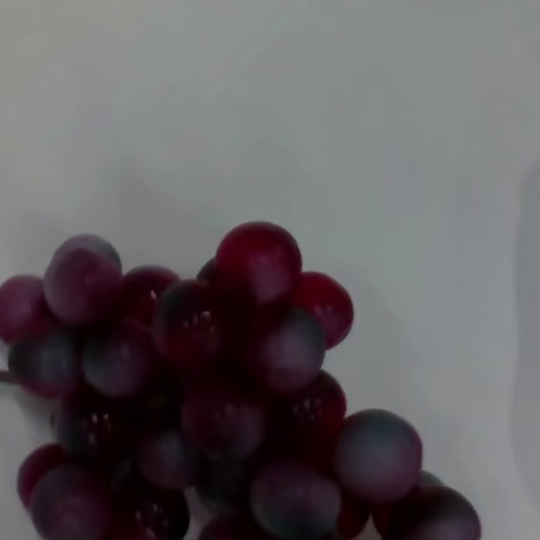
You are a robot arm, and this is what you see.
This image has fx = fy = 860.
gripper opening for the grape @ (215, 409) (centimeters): 1.8
